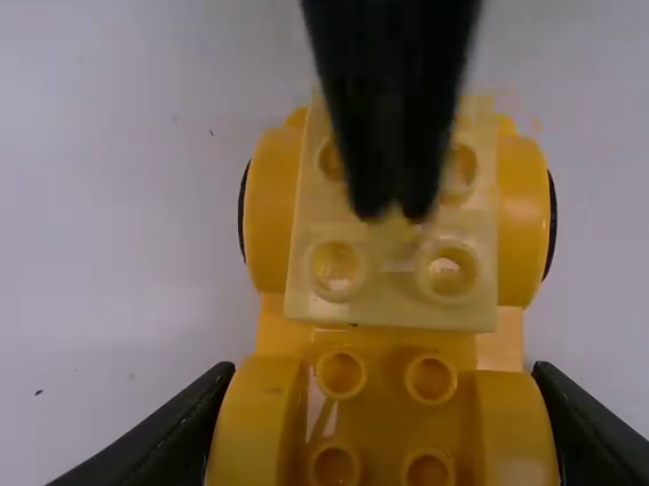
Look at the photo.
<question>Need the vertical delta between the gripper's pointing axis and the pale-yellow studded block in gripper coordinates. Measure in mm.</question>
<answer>up 37</answer>
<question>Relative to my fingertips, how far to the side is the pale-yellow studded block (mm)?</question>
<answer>right 2</answer>
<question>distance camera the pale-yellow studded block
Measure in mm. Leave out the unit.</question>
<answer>68</answer>
